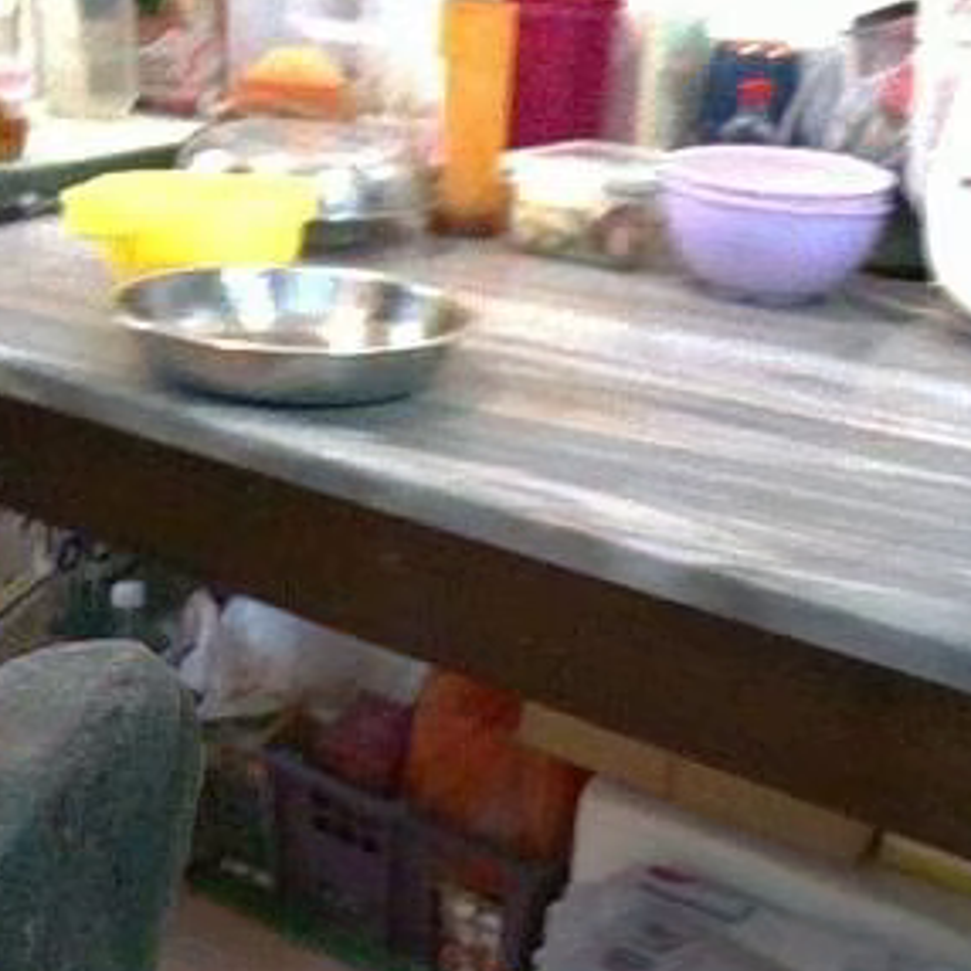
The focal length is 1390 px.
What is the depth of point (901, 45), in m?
0.98
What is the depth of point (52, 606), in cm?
133.8
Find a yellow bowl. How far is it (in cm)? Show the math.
Location: (154, 215)
Opposite edges: (74, 231), (314, 206)
Apparent size = sqrt((314 - 74)**2 + (231 - 206)**2) = 241 px
Actual size ~ 12.0 cm
Depth = focal length * actual size / apparent size = 1390 * 12.0 / 241 = 69.2 cm
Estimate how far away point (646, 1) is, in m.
1.08
